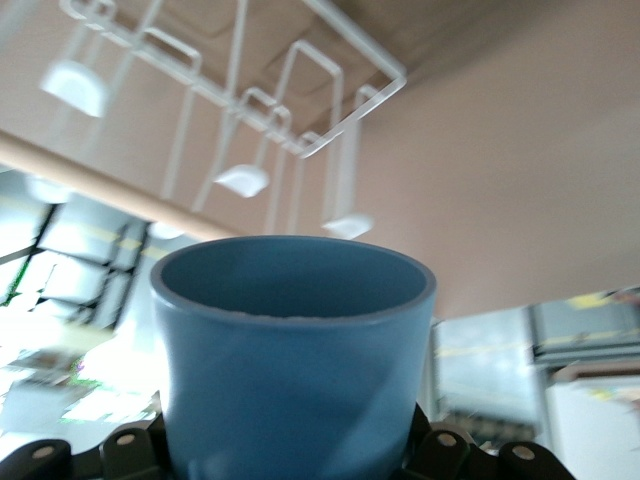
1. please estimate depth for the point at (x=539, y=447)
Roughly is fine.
Approx. 10 centimeters
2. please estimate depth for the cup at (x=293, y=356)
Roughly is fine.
Approx. 7 centimeters
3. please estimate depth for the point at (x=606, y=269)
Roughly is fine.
Approx. 59 centimeters
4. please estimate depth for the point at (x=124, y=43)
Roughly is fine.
Approx. 31 centimeters
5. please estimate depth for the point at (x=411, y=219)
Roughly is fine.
Approx. 52 centimeters
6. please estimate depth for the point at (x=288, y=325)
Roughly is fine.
Approx. 7 centimeters
